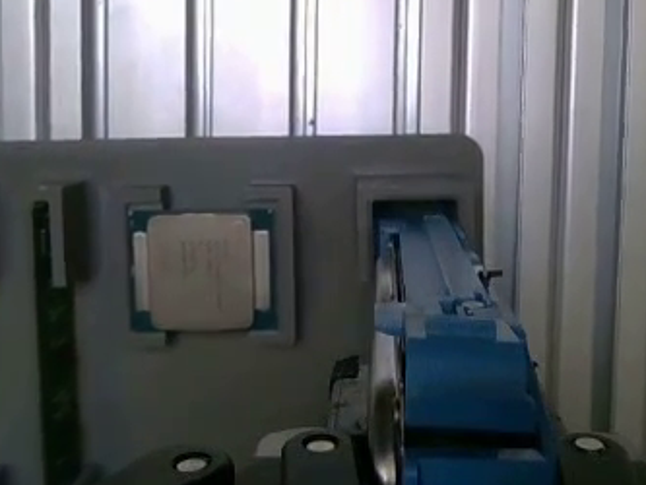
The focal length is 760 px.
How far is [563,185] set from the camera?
287 mm

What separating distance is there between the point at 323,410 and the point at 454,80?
0.442 ft

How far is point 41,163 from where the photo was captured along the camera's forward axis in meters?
0.28

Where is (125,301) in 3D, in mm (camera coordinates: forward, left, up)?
(286, 71, -21)

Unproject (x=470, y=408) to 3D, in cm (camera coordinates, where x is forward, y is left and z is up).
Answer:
(10.8, -2.1, -2.3)

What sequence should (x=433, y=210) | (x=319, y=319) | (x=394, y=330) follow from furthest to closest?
1. (x=319, y=319)
2. (x=433, y=210)
3. (x=394, y=330)

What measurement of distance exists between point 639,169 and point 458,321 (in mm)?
196

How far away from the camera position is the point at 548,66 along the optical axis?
0.28 meters

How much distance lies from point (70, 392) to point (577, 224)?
7.96 inches

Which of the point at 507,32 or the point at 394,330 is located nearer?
the point at 394,330

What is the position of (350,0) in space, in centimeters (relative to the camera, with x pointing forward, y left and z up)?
(27.9, -1.0, 9.1)

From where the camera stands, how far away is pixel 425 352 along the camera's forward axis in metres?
0.11

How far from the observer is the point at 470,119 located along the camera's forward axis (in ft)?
0.93

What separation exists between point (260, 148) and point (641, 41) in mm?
150

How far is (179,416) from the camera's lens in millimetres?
300

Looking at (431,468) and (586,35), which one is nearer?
(431,468)

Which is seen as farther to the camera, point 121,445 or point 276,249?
point 121,445

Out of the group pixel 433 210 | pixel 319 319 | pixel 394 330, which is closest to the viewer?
pixel 394 330

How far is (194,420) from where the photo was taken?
0.985ft

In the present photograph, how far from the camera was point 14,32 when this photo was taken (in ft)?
0.94

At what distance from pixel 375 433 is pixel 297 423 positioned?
0.19 meters

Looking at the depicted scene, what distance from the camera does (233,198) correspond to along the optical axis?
281mm

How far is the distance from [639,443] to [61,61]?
0.883 ft
